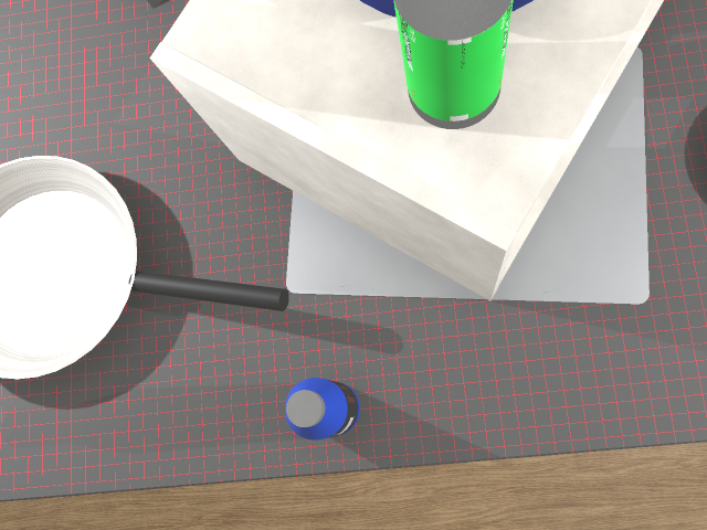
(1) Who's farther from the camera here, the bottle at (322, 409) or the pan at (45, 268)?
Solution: It's the pan.
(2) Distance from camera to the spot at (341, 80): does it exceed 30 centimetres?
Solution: yep
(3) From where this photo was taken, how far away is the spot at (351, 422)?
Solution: The camera is 66.4 centimetres from the spot at (351, 422).
